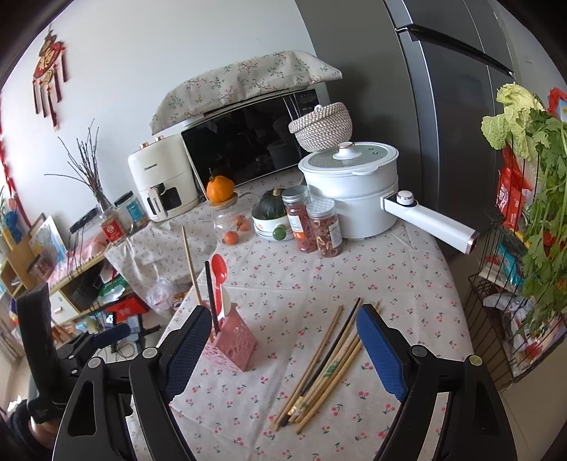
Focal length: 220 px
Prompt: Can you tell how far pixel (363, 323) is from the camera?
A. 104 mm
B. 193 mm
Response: A

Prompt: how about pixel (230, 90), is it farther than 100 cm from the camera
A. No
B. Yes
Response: A

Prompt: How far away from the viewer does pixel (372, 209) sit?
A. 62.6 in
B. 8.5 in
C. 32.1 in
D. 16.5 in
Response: D

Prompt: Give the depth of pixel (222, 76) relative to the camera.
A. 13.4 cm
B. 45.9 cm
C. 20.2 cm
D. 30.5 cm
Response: B

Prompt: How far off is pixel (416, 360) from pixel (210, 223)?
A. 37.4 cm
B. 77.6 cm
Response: B

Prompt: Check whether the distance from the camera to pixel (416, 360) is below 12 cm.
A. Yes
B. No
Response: A

